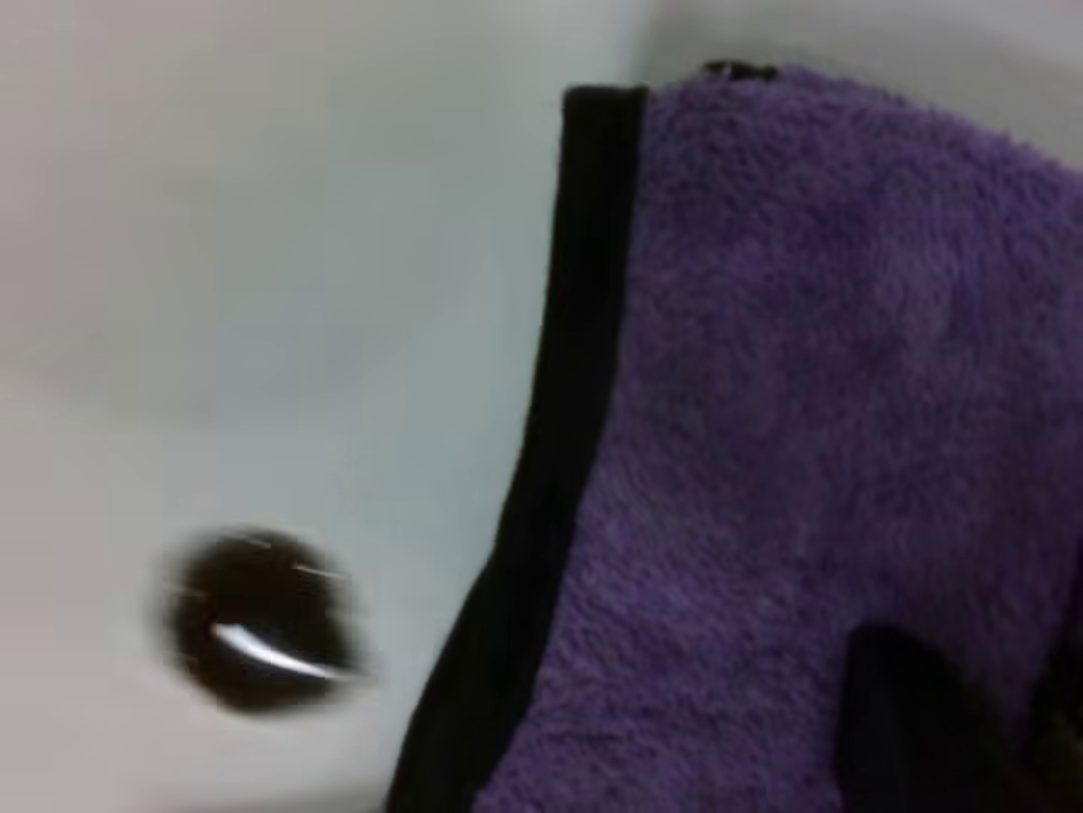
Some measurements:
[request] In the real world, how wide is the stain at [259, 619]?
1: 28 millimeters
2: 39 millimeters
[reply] 1
